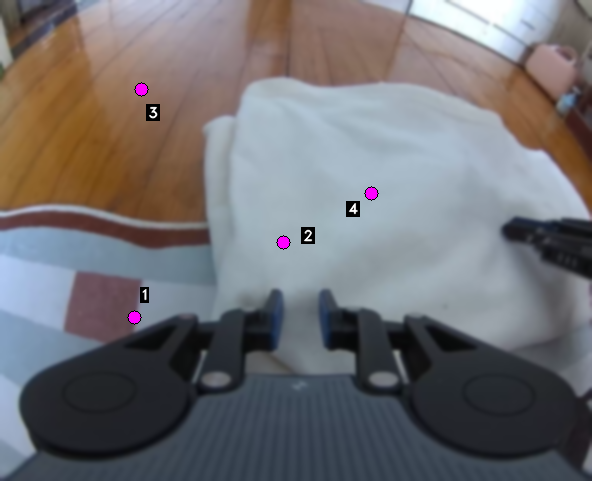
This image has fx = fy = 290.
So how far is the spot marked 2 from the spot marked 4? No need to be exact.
It's about 0.08m.
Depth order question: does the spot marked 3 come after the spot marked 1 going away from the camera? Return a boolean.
true
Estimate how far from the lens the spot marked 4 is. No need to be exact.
Depth: 0.21m.
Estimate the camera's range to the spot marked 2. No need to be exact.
0.18m.
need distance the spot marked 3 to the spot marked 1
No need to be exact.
About 0.33m, straight-line.
